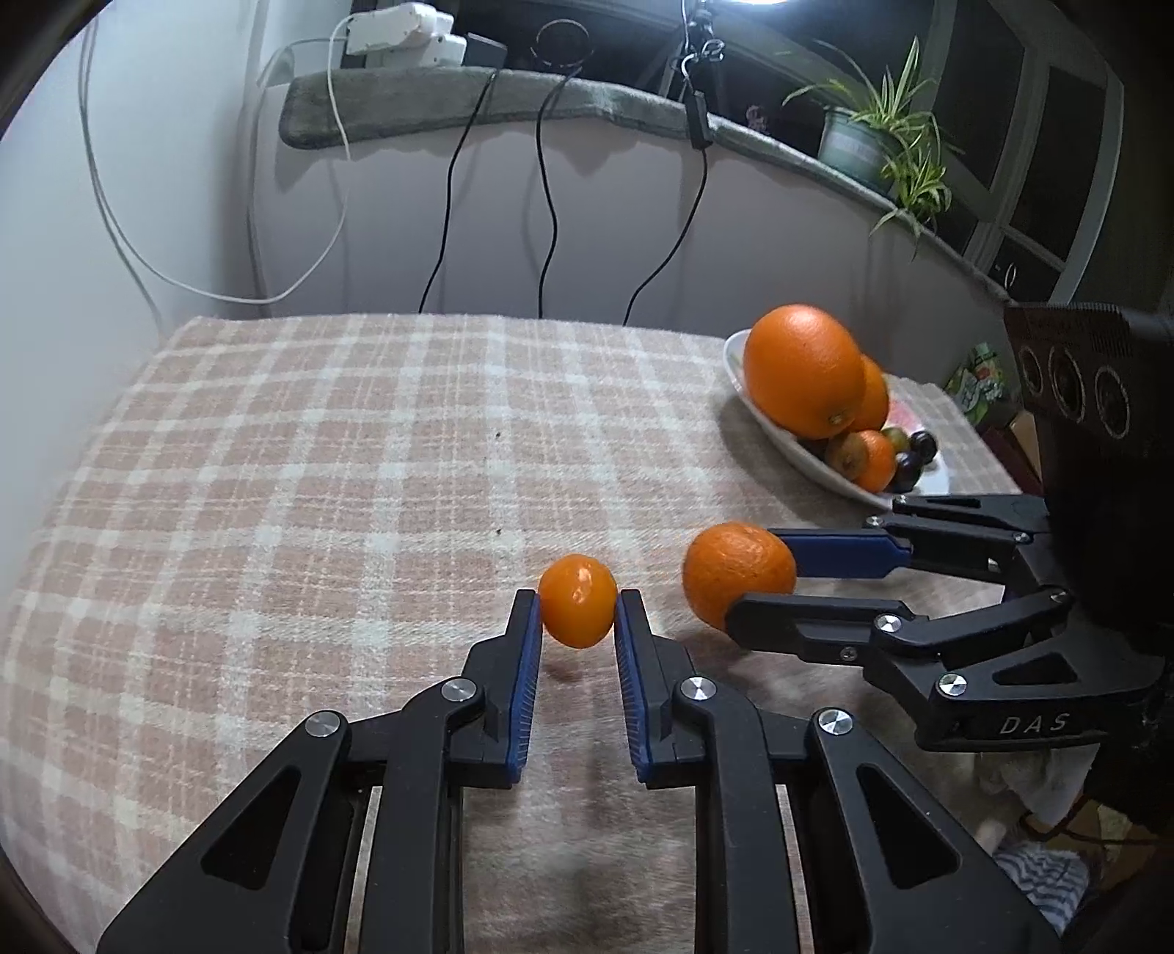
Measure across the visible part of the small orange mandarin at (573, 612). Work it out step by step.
True size ≈ 2.6 cm
Opposite edges: (568, 645), (584, 555)
Size in the image = sqrt((584 - 568)^2 + (645 - 555)^2) = 91 px
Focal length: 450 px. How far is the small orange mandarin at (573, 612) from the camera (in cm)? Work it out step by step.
Distance = focal length * true size / size in the image = 450 * 2.6 / 91 = 12.9 cm
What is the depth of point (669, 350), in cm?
31.6
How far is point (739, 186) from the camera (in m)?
0.406
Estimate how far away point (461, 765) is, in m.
0.066
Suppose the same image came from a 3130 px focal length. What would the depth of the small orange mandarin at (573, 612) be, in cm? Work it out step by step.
Distance = focal length * true size / size in the image = 3130 * 2.6 / 91 = 89.4 cm
